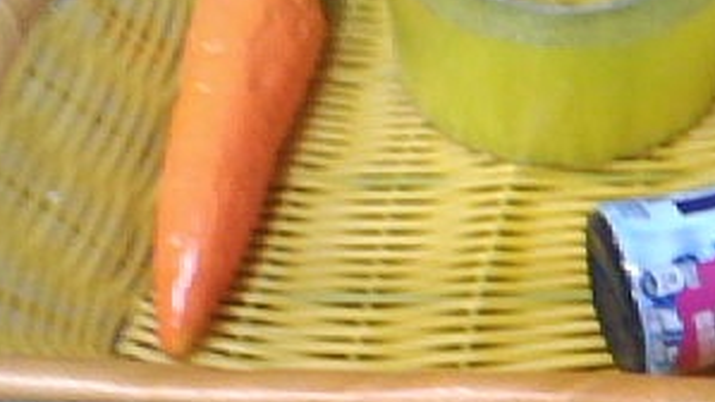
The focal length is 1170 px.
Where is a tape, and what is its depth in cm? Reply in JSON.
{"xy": [587, 84], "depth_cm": 32.8}
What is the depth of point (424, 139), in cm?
37.0
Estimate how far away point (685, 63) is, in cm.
33.6
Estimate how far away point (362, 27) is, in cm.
39.9
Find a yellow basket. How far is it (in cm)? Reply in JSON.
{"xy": [410, 293], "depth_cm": 33.3}
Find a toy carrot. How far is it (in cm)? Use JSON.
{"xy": [257, 32], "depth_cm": 35.0}
